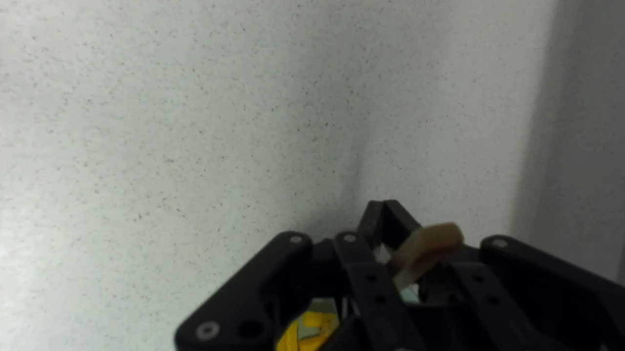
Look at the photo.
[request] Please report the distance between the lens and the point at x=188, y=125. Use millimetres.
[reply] About 283 millimetres from the camera.
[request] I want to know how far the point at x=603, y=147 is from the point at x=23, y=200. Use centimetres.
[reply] Estimated: 56 centimetres.
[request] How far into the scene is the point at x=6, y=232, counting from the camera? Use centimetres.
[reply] It's roughly 25 centimetres from the lens.
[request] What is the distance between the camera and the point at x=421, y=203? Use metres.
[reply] 0.38 metres.
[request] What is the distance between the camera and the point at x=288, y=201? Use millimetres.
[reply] 324 millimetres.
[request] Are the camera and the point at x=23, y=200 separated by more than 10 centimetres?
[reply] Yes.
